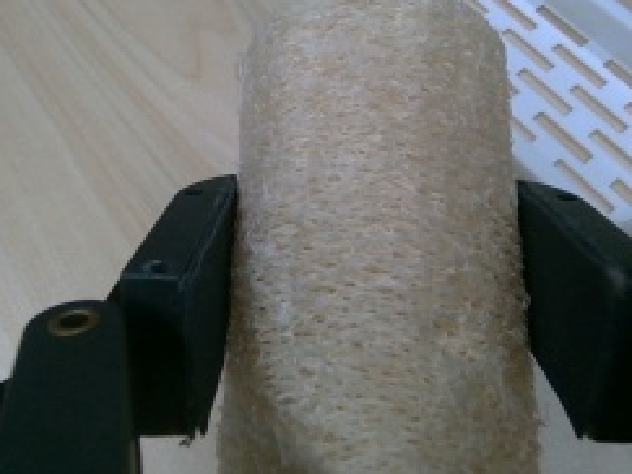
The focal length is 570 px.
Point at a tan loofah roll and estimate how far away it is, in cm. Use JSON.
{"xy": [381, 397], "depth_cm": 6.3}
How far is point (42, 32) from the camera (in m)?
0.206
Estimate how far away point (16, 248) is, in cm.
16.8
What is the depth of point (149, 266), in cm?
6.8
